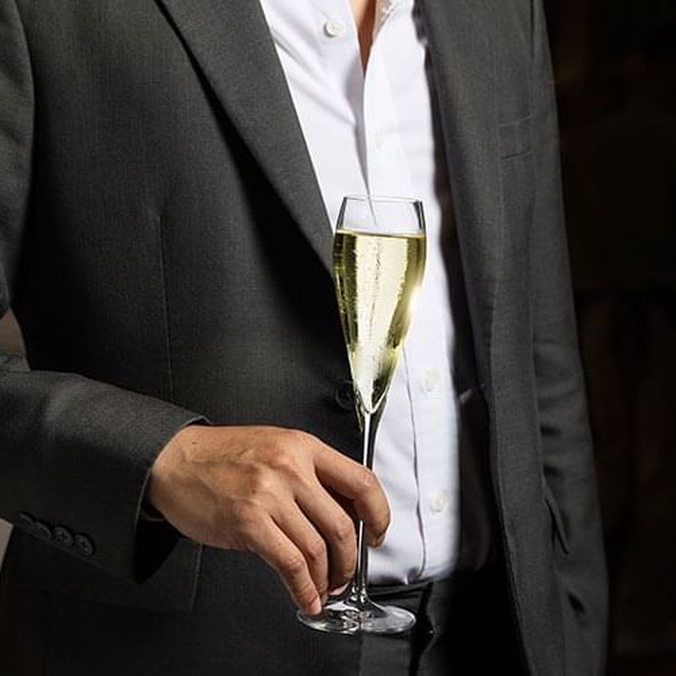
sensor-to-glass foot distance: 1.28 m
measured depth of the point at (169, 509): 1.26 m
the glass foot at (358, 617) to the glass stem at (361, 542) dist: 0.05 m
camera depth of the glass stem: 1.26 m
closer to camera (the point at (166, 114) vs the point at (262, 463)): the point at (262, 463)
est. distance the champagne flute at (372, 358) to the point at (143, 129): 0.24 m
